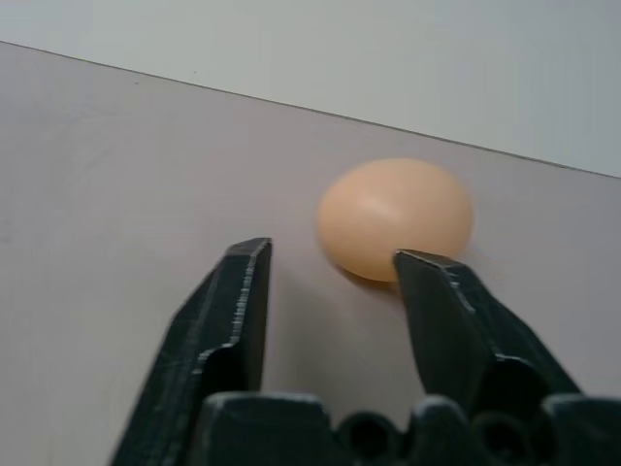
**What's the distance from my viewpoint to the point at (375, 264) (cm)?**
I'd say 11.2 cm.

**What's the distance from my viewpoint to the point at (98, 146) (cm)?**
I'd say 14.6 cm.

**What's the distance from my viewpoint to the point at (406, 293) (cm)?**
I'd say 9.8 cm.

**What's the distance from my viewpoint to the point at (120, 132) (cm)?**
I'd say 15.2 cm.

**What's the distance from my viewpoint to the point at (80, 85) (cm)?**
I'd say 16.2 cm.

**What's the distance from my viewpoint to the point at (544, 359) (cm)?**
I'd say 6.4 cm.

